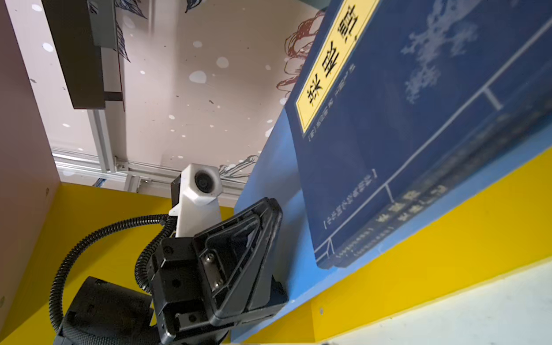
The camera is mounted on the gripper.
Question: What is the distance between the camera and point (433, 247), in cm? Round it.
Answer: Close to 28 cm.

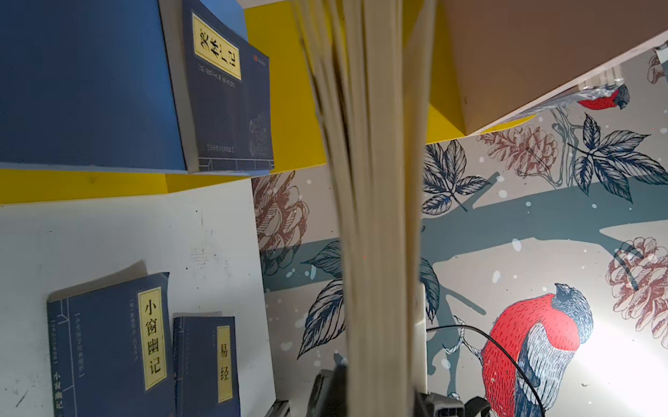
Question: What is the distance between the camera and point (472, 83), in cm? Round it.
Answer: Close to 36 cm.

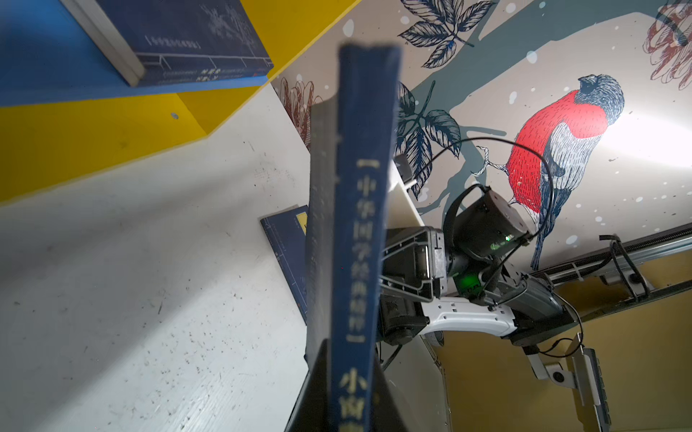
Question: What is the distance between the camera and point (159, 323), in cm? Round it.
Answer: Close to 24 cm.

